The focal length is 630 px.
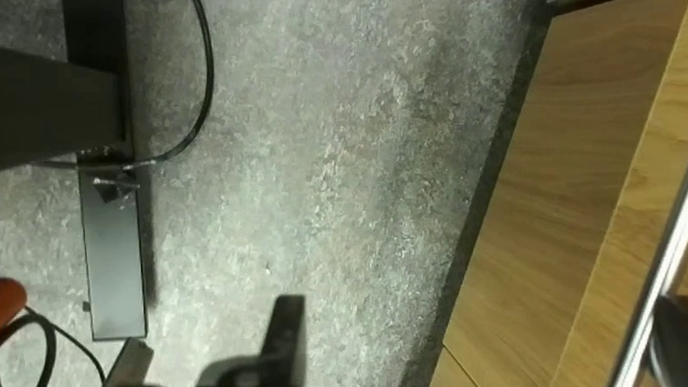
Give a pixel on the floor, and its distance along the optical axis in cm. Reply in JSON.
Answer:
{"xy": [355, 211], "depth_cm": 92.4}

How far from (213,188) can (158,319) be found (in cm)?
20.7

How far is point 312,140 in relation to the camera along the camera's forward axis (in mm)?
904

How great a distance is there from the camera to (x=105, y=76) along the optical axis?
721mm

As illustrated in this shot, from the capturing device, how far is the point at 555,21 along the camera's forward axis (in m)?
0.837

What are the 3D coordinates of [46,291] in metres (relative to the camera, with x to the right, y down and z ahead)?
(-0.415, 0.137, 0.875)

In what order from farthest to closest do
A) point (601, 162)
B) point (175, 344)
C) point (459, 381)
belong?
point (175, 344) > point (459, 381) > point (601, 162)

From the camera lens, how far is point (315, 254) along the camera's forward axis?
3.023 feet

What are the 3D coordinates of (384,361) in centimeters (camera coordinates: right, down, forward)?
(6.3, 25.9, 95.3)

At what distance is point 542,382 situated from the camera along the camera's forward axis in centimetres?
59.4

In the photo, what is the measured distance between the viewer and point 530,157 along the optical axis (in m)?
0.777

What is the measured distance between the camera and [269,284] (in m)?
0.917

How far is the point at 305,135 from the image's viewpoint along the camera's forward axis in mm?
903

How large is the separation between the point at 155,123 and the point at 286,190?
201 millimetres

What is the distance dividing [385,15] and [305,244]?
1.125 ft

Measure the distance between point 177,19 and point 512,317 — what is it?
0.574 metres

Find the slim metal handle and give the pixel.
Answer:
[676, 245]

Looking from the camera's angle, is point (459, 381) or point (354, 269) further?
point (354, 269)

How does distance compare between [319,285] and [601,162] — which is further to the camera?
[319,285]
